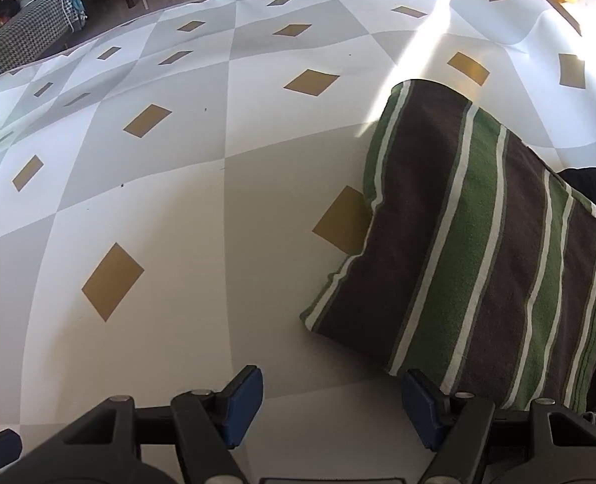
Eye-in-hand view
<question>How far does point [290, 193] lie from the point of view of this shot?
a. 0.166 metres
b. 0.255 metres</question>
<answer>b</answer>
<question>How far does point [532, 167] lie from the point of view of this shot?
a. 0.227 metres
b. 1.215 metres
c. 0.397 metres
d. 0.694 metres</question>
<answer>a</answer>
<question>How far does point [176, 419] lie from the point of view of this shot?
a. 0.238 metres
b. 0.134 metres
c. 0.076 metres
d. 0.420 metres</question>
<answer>c</answer>
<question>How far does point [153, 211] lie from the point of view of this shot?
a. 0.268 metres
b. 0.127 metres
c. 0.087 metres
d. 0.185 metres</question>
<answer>a</answer>
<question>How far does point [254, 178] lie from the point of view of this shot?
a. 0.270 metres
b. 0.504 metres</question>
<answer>a</answer>
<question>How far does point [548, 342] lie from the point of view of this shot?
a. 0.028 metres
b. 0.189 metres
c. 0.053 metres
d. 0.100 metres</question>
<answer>b</answer>
